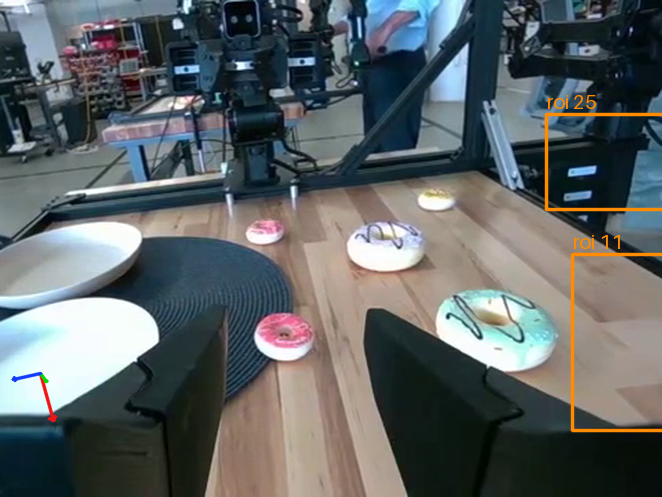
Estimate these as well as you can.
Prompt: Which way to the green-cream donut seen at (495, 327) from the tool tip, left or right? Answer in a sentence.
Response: I'd say right.

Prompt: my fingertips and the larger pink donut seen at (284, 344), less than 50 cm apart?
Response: Yes.

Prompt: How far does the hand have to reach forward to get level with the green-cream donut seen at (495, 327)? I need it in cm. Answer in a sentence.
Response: The green-cream donut seen at (495, 327) is 19.6 cm ahead.

